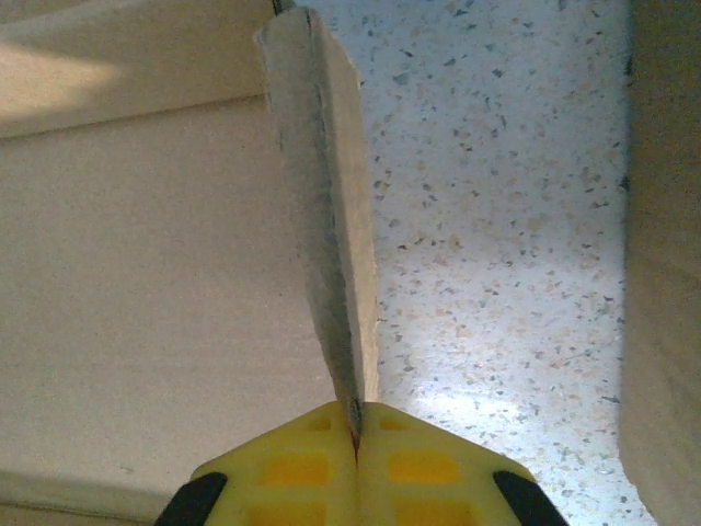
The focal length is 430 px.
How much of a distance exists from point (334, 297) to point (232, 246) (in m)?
0.07

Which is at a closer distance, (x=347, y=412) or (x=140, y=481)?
(x=347, y=412)

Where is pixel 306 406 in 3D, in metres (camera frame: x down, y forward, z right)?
(0.047, 0.146, -0.016)

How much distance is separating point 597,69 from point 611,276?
60 mm

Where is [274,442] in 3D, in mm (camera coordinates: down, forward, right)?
(30, 73, -13)

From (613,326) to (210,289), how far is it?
130 millimetres

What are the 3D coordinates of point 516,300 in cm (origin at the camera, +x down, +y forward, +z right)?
(1.1, 13.6, 5.2)

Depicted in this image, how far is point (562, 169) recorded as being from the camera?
124 mm

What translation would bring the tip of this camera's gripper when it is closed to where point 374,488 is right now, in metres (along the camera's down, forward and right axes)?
(-0.004, -0.033, 0.002)

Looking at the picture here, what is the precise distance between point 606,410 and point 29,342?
21.4 cm

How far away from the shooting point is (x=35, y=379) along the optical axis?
0.569ft

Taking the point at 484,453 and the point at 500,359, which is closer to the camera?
the point at 484,453

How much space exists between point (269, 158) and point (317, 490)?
0.320 feet

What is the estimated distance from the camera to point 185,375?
155 millimetres

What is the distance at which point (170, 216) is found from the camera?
0.464 ft

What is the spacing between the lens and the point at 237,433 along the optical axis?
157 mm

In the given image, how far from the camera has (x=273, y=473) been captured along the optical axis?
0.07 metres

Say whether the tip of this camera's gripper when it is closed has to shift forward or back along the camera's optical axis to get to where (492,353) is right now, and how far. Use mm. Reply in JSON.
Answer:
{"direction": "forward", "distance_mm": 48}

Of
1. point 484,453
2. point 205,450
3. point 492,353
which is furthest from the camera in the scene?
point 205,450

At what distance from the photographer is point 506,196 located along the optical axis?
0.424 feet

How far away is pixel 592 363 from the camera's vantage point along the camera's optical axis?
5.34 inches

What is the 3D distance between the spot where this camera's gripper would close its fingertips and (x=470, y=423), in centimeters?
7.1

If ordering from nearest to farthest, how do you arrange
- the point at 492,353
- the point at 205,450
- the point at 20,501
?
1. the point at 492,353
2. the point at 205,450
3. the point at 20,501

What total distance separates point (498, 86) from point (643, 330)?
0.08 meters

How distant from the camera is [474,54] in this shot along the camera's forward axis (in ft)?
0.40

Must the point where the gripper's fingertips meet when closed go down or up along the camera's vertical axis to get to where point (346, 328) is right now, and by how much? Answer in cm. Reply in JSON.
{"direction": "up", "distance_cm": 2.4}

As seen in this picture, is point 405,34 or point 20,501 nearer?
point 405,34
